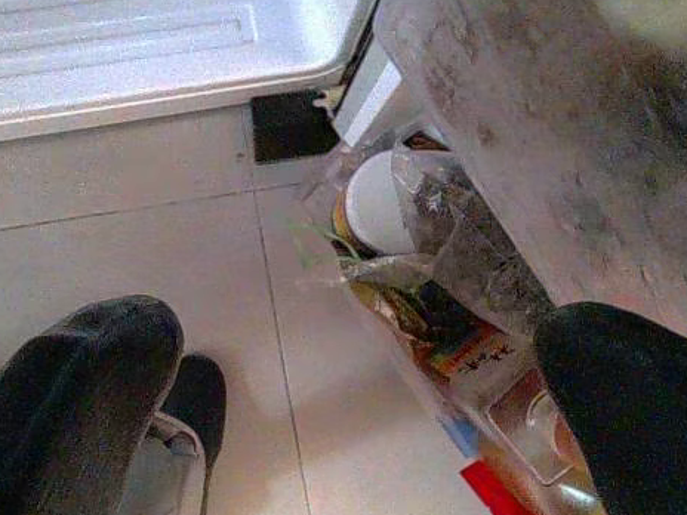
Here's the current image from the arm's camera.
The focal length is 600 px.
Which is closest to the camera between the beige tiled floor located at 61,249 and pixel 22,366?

pixel 22,366

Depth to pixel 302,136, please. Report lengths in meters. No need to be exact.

0.61 meters

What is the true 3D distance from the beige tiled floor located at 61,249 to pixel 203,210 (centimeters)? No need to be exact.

15 centimeters

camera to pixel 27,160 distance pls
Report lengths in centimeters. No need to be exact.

58 centimeters

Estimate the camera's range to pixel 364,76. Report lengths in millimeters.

447 millimeters

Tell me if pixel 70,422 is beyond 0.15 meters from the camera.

no

